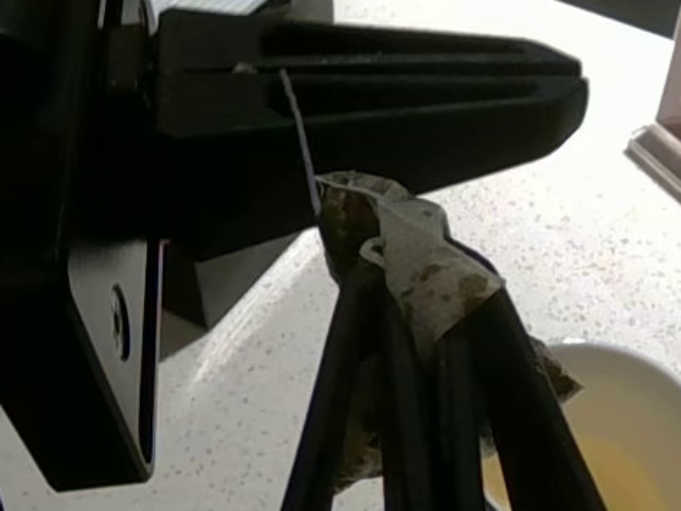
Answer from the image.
> How far away from the viewer does the point at (654, 202) sit in cm? No need to be exact.
~55 cm
> Estimate the camera's range to the tea bag seen at (426, 268). (in cm) No need to be exact.
~11 cm
> Given the point at (85, 284) and the point at (557, 163), return the one closer to the camera.
the point at (85, 284)
> Distance to the point at (680, 222) exceeds distance to the point at (519, 102) by how much in cm? No need to be exact.
~37 cm
